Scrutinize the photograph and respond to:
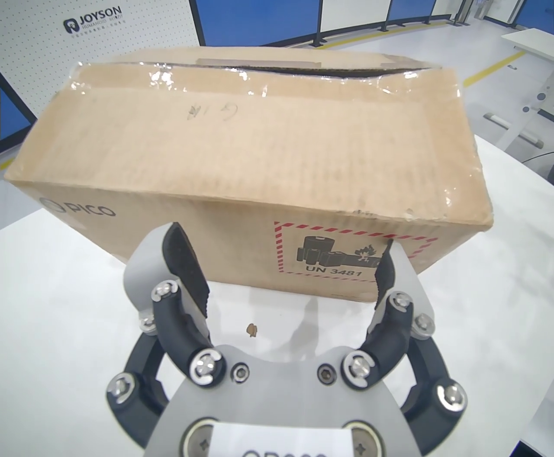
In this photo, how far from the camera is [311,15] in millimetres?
2152

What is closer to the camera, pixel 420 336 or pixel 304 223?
pixel 420 336

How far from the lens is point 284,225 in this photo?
0.390 feet

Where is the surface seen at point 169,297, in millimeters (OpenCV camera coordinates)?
(-44, 27, 79)

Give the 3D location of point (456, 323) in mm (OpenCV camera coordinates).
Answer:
(196, 107, 221)

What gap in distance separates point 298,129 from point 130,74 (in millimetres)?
144

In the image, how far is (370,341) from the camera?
73mm

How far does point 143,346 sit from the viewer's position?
0.08 metres

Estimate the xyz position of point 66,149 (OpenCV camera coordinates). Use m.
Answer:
(-0.141, -0.052, 0.125)

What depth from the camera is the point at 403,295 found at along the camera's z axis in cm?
8.4

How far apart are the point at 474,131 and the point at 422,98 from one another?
2016 mm

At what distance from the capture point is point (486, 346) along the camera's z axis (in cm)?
20.5

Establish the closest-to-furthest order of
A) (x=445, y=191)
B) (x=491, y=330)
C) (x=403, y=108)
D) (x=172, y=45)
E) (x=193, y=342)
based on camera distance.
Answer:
(x=193, y=342), (x=445, y=191), (x=403, y=108), (x=491, y=330), (x=172, y=45)

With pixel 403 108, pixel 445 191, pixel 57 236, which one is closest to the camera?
pixel 445 191

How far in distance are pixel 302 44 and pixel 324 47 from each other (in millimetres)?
265

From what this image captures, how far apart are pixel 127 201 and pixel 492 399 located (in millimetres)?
363

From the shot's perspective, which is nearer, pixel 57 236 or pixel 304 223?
pixel 304 223

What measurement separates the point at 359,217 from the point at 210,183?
81mm

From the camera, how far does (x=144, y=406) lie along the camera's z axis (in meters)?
0.06

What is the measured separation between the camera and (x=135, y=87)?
0.15 m

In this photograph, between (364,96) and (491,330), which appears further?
(491,330)

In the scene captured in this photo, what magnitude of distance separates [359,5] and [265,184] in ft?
12.11

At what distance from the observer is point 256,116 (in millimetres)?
132
